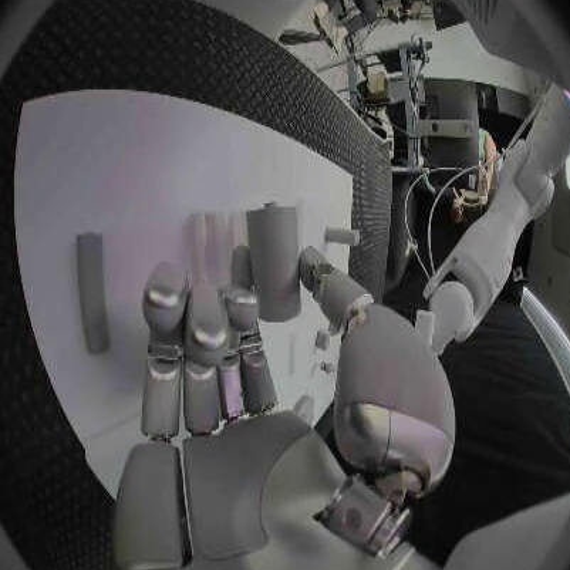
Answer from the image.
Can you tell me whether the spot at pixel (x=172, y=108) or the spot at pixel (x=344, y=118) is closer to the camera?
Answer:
The spot at pixel (x=172, y=108).
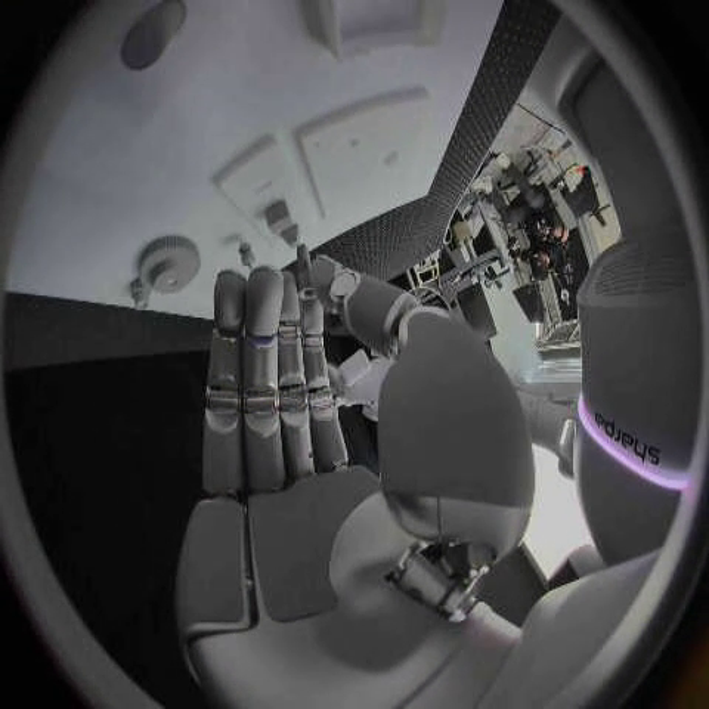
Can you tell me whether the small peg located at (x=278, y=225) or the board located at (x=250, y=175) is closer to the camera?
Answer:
The board.
